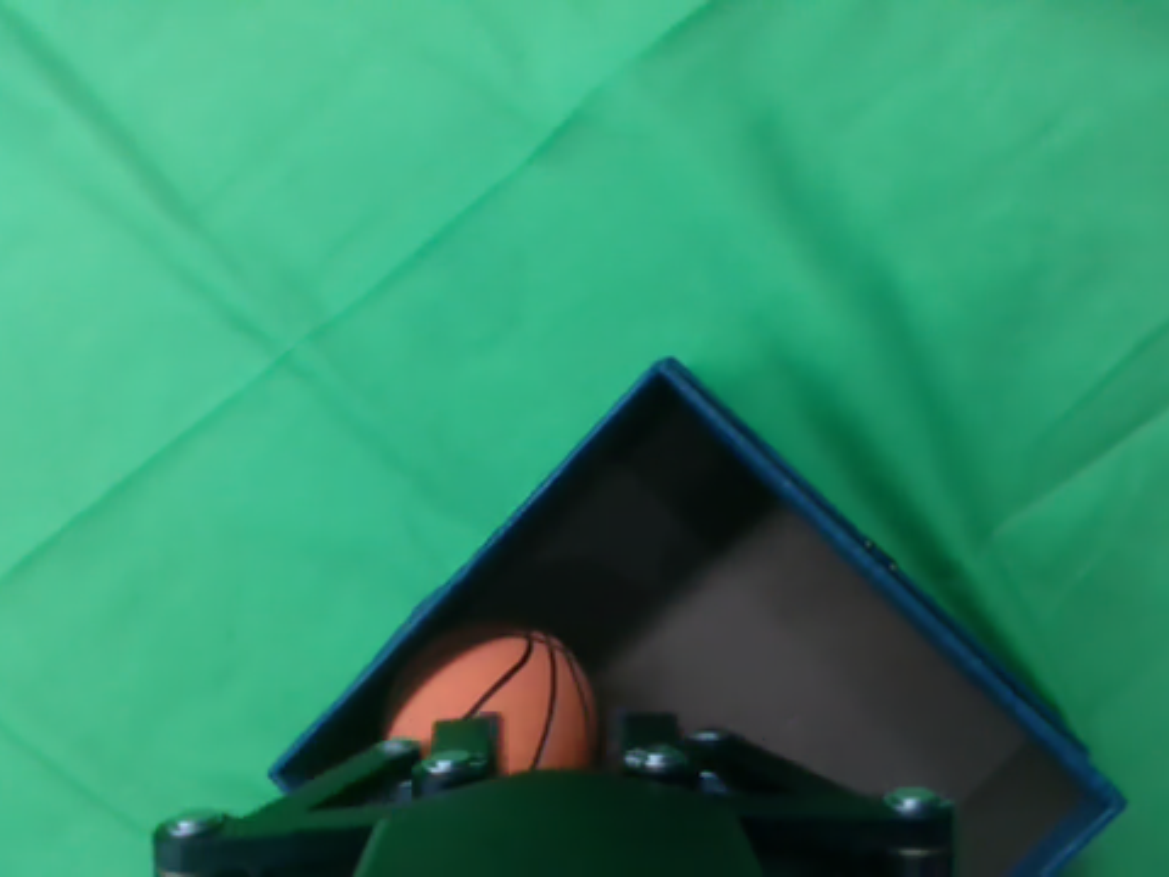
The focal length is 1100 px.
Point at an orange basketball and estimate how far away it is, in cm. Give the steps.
Pixel: (510, 678)
Edges: (396, 710), (590, 697)
Size in pixels = √((590 − 396)² + (710 − 697)²) = 194 px
Actual size ≈ 5.3 cm
Depth = focal length × actual size ÷ size in pixels = 1100 × 5.3 ÷ 194 = 30.1 cm
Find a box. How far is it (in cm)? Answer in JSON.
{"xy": [744, 619], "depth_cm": 33.5}
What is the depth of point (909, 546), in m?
0.329
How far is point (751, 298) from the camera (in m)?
0.339
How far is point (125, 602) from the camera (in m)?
0.371
